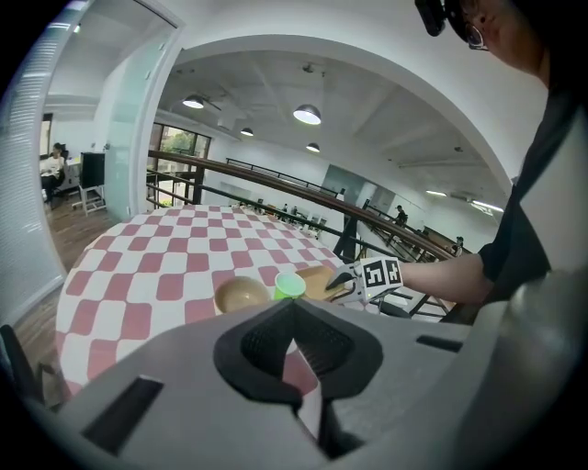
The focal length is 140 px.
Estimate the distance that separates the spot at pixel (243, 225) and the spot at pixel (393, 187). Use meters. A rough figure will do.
Approximately 7.0 m.
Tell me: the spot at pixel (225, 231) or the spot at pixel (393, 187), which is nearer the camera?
The spot at pixel (225, 231).
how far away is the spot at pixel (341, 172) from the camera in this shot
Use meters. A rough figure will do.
Approximately 5.5 m.
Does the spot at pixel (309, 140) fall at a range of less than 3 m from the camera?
No.
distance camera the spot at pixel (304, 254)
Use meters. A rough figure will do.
Approximately 0.6 m.
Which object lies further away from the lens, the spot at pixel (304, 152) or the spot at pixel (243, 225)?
The spot at pixel (304, 152).
